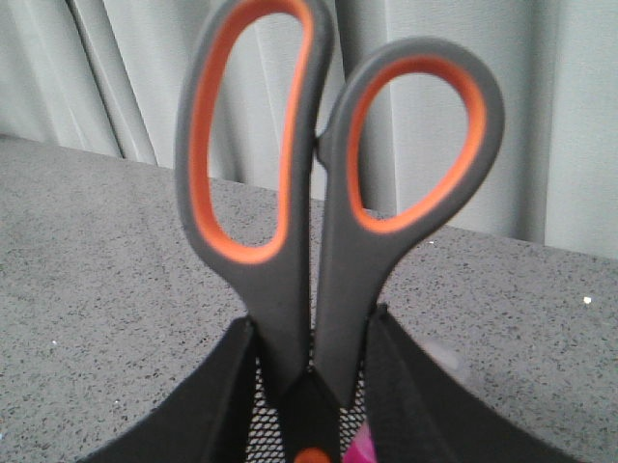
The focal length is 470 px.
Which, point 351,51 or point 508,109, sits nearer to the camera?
point 508,109

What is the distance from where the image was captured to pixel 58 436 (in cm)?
24.9

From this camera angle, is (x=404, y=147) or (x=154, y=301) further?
(x=404, y=147)

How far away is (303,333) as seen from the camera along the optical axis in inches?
4.04

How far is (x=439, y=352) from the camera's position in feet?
0.88

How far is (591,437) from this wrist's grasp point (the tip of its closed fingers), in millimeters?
176

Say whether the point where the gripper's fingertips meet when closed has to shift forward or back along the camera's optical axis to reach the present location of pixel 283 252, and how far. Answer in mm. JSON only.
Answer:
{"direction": "back", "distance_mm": 20}

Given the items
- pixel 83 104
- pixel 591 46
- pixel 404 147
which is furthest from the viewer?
pixel 83 104

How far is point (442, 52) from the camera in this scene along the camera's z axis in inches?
3.50

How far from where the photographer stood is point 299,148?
9.3cm

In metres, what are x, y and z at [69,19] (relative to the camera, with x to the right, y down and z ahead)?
(-0.271, -0.225, 0.532)

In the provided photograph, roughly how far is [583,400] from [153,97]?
461 millimetres

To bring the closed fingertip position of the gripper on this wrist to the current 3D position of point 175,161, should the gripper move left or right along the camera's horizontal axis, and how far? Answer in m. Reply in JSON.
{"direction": "left", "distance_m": 0.029}

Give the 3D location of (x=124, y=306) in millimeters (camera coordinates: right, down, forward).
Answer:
(-134, 60, 339)

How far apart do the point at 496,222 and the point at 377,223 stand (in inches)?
12.19

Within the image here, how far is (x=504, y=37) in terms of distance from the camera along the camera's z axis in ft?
1.04

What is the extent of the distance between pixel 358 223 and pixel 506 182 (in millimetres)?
301

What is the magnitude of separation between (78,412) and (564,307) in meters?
0.29

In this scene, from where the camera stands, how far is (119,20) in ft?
1.54

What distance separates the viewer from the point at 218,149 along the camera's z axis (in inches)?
20.33

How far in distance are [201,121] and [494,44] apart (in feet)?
0.93

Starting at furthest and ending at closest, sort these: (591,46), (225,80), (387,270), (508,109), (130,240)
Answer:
(225,80) → (130,240) → (508,109) → (591,46) → (387,270)

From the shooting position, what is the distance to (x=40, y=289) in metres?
0.37

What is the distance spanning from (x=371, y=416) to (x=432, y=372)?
28mm

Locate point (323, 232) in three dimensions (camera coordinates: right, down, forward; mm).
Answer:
(2, 2, 100)

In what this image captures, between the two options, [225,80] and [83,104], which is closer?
[225,80]

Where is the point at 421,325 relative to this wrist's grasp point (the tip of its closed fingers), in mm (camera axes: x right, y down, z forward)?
(67, 32, 175)
